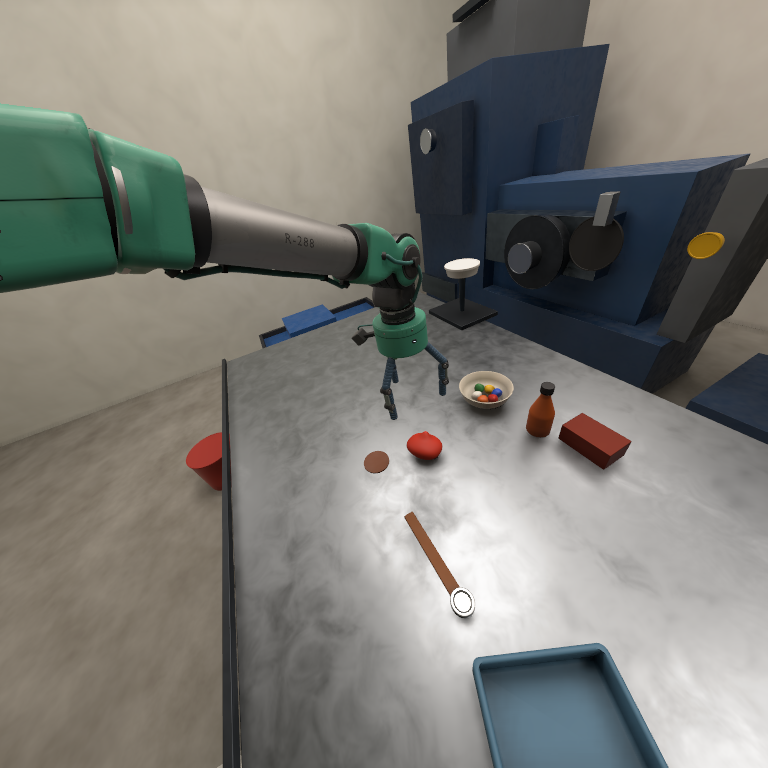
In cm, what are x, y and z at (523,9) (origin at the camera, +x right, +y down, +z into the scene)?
(86.3, -231.6, 171.5)

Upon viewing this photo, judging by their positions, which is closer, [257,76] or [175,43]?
[175,43]

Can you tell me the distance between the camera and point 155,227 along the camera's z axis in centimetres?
19.1

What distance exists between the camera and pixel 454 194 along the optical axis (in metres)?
2.187

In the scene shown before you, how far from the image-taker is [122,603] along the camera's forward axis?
137.2cm

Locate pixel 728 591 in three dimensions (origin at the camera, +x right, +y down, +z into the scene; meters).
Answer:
(0.530, 0.319, 0.426)

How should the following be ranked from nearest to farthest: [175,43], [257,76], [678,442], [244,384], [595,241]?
[678,442] < [244,384] < [595,241] < [175,43] < [257,76]

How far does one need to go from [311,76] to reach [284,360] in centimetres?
278.1

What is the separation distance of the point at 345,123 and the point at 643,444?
3434 millimetres

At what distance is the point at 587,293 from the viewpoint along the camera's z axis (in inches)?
71.94

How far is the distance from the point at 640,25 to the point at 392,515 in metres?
3.734

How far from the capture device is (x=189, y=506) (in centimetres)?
175.4

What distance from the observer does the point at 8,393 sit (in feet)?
8.254

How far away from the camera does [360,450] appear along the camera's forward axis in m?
0.771

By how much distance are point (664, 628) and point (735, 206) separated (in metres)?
1.683

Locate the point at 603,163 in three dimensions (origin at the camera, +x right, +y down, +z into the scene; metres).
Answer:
(2.004, -2.013, 2.532)

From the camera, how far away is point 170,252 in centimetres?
20.3

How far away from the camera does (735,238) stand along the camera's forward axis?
1182mm

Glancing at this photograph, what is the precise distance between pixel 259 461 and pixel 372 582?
0.468 m

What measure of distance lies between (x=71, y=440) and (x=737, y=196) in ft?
15.525

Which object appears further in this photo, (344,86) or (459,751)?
(344,86)

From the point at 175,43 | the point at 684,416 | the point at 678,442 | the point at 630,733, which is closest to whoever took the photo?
the point at 630,733

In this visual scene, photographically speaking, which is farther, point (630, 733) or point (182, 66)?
point (182, 66)
